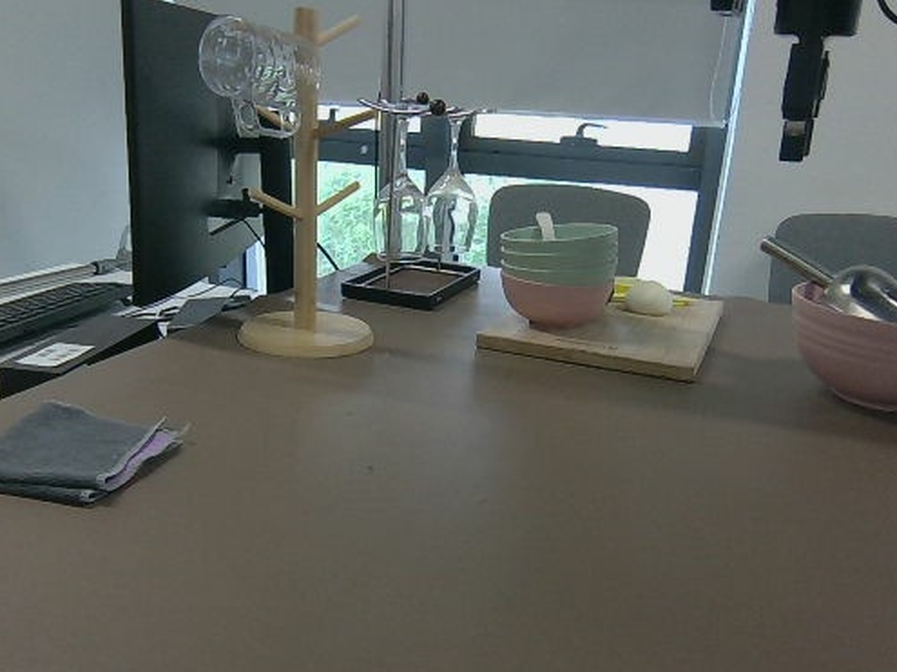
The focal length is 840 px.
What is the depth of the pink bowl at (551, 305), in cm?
94.6
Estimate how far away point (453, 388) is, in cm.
80.0
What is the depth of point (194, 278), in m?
1.003
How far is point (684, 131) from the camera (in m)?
2.311
